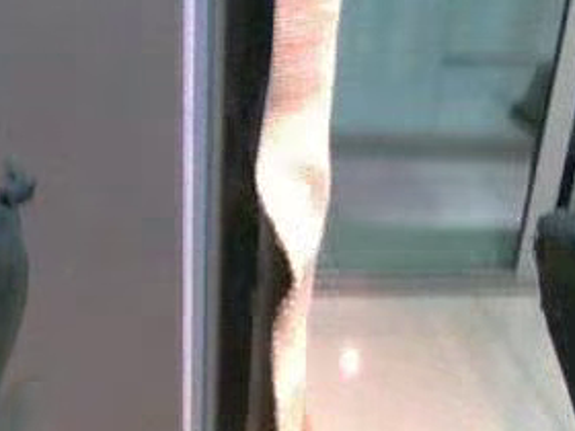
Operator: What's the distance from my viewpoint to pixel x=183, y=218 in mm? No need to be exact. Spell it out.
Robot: two hundred eighty-four millimetres
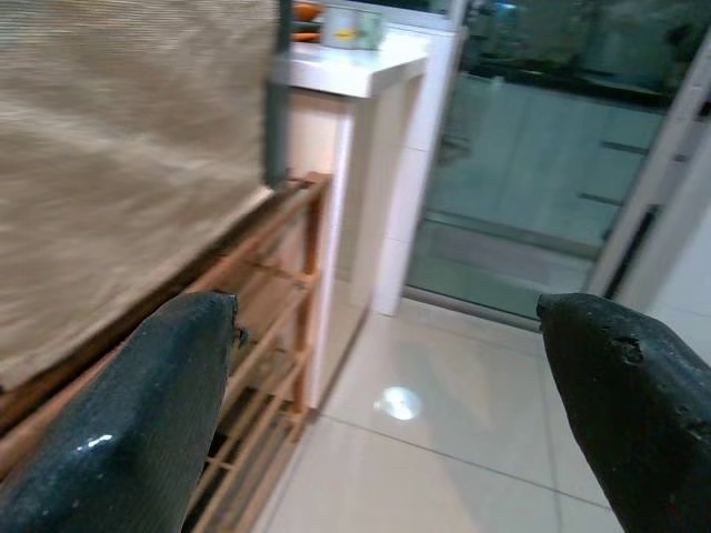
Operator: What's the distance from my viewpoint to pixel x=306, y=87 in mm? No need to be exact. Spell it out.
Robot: six hundred fifty-two millimetres
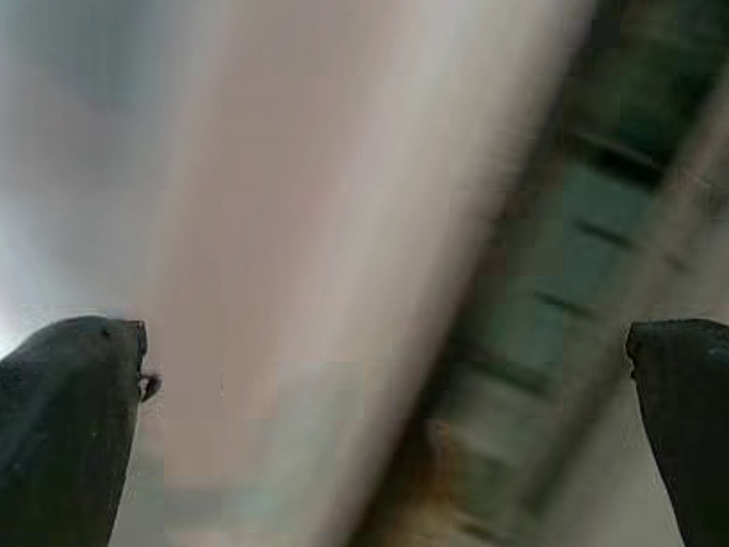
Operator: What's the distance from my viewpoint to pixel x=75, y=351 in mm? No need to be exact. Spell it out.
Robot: seventy-nine millimetres
